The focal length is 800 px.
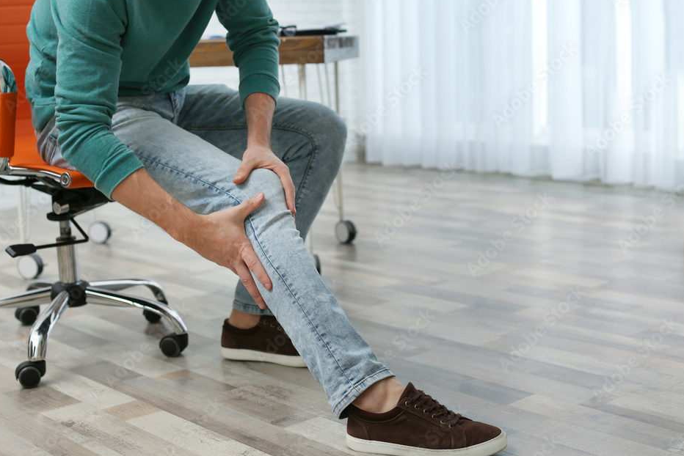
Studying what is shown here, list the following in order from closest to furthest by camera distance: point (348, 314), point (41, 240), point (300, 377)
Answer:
point (300, 377) → point (348, 314) → point (41, 240)

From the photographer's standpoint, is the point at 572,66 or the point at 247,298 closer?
the point at 247,298

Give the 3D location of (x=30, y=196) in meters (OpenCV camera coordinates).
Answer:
(-1.37, -0.14, 3.51)

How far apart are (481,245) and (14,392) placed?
1669mm

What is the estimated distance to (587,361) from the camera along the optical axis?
66.1 inches

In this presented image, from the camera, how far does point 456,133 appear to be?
15.1 feet

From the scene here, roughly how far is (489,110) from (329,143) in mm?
2837

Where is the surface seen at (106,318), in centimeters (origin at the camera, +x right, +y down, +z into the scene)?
(-61, 24, 208)

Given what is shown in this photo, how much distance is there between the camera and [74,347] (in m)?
1.85

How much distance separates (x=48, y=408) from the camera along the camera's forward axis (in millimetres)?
1499

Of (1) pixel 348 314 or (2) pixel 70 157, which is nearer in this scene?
(2) pixel 70 157

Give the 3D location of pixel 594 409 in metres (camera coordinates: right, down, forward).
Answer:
(0.45, 0.32, 1.44)

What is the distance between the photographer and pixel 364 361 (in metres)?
1.22

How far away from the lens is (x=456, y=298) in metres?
2.17

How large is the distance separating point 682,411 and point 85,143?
112 centimetres

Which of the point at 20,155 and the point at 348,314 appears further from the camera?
the point at 348,314

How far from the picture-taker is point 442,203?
11.8 feet

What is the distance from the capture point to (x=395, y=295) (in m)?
2.22

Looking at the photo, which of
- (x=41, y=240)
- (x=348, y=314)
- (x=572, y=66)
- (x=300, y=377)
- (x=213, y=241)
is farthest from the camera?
(x=572, y=66)

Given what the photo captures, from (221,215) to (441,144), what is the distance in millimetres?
3470

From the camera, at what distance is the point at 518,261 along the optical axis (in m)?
2.54

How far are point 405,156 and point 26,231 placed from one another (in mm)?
2598

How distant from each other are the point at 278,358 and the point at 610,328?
785 mm
